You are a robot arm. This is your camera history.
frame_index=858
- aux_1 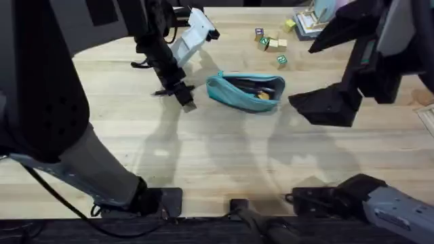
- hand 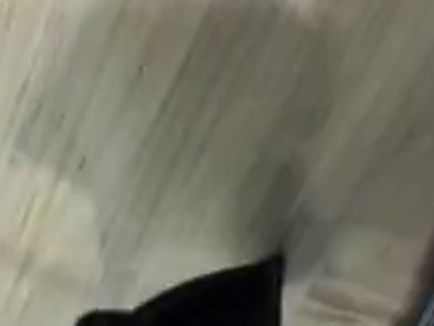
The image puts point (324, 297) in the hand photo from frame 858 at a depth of 207 mm.
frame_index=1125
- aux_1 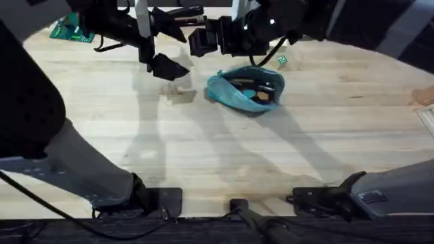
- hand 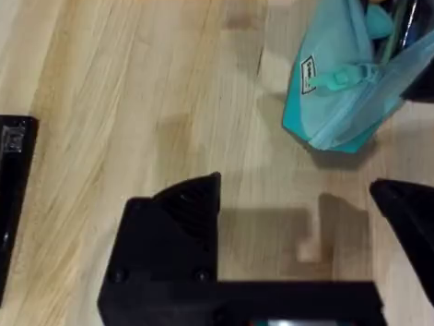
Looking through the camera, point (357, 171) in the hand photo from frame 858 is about 190 mm away.
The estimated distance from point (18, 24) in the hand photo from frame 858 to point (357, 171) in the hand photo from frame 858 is 90 mm.
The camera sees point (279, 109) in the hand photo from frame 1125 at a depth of 336 mm.
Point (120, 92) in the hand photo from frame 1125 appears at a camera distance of 350 mm.
